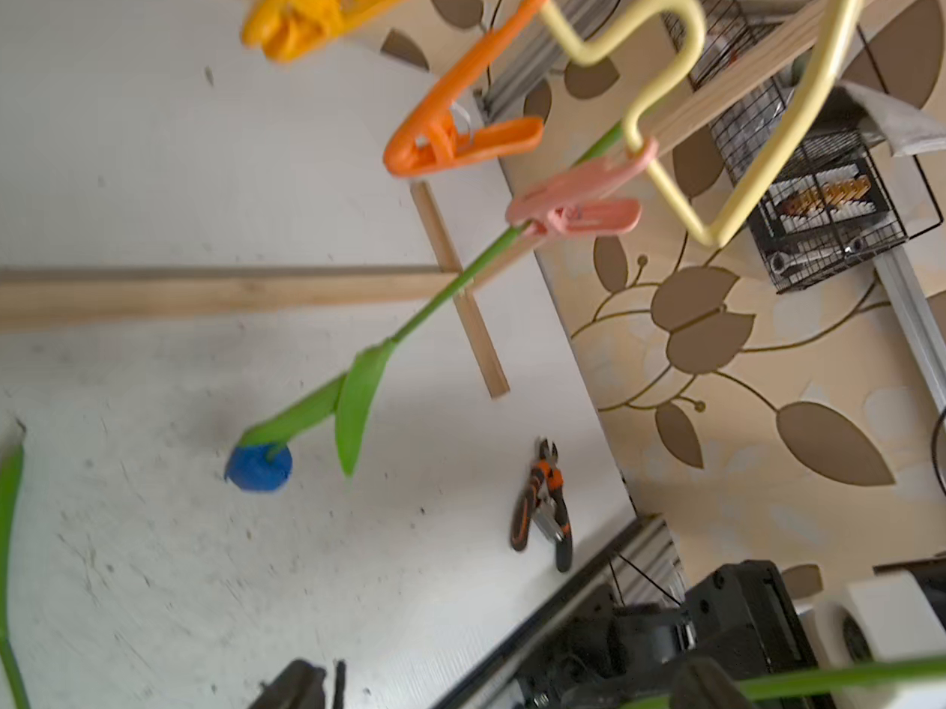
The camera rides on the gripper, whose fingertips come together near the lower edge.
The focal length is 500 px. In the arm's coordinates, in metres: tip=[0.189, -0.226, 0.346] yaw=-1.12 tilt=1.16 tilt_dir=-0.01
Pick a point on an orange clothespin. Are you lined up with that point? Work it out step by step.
Orange clothespin: pixel (308, 7)
Where the gripper would land if it went straight down: (114, 690)
Offset right in the picture ≈ -0.060 m, after correcting for the viewing angle (in raw pixels, the point is right of the landing spot)
Offset up in the picture ≈ 0.177 m
Picture right, in the arm's axes = (cos(yaw), sin(yaw)) = (cos(-1.12), sin(-1.12)) = (0.436, -0.900)
Picture up, in the arm's axes = (-sin(yaw), cos(yaw)) = (0.900, 0.436)
Move = offset right × picture right + offset up × picture up = -0.060 × (0.436, -0.900) + 0.177 × (0.900, 0.436) = (0.133, 0.131) m
New position = tip + move = (0.189, -0.226) + (0.133, 0.131) = (0.322, -0.095) m
Distance to move = √(0.133² + 0.131²) = 0.187 m
Lined up (within 0.02 m)? 0.187 ≥ 0.02, so no
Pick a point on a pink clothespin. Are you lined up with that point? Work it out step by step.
Pink clothespin: pixel (558, 198)
Where the gripper would land if it went straight down: (114, 690)
Offset right in the picture ≈ 0.037 m
Offset up in the picture ≈ 0.157 m
Picture right, in the arm's axes = (cos(yaw), sin(yaw)) = (cos(-1.12), sin(-1.12)) = (0.436, -0.900)
Picture up, in the arm's axes = (-sin(yaw), cos(yaw)) = (0.900, 0.436)
Move = offset right × picture right + offset up × picture up = 0.037 × (0.436, -0.900) + 0.157 × (0.900, 0.436) = (0.157, 0.035) m
New position = tip + move = (0.189, -0.226) + (0.157, 0.035) = (0.346, -0.191) m
Distance to move = √(0.157² + 0.035²) = 0.161 m
Lined up (within 0.02 m)? 0.161 ≥ 0.02, so no
